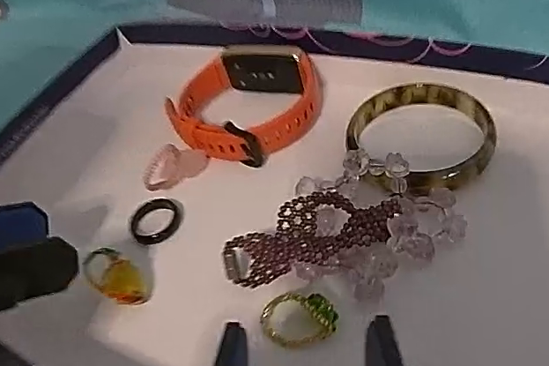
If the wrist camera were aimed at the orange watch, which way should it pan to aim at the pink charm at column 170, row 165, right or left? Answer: left
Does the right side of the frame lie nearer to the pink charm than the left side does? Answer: no
